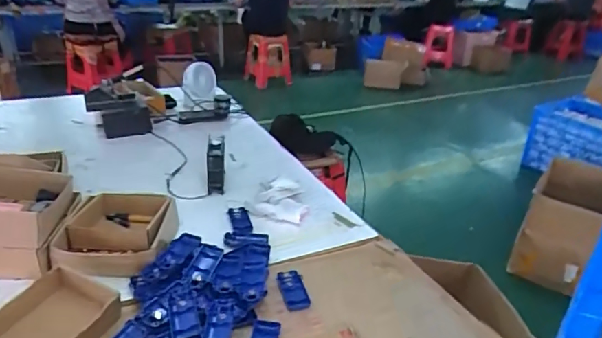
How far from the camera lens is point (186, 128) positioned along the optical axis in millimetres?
1516

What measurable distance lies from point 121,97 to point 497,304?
112.6 centimetres

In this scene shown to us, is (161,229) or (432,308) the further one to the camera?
(161,229)

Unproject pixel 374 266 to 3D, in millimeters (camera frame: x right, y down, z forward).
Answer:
(149, 200, 960)

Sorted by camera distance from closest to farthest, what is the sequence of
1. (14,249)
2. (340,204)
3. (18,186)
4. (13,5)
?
(14,249)
(18,186)
(340,204)
(13,5)

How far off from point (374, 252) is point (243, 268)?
293mm

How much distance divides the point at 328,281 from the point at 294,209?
25.2 centimetres

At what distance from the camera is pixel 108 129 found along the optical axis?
4.488ft

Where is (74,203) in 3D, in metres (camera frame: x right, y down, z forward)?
(-0.465, 0.070, 0.966)

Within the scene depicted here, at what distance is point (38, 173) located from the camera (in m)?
0.935

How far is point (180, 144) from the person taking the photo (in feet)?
4.717

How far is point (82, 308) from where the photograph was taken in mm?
746

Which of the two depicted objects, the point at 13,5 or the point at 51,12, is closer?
the point at 13,5

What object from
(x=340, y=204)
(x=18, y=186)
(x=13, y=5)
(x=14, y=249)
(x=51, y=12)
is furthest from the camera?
(x=51, y=12)

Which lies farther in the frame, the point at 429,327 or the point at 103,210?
the point at 103,210

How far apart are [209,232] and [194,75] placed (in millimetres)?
872

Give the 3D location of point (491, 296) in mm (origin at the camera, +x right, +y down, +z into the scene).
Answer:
(455, 304, 1122)

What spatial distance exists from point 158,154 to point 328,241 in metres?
0.554

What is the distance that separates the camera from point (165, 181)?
121.8 centimetres

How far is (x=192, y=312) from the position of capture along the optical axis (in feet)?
2.574

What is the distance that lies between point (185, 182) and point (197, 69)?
675mm

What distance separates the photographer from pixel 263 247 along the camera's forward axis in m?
0.953

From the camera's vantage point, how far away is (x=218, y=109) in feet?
5.474
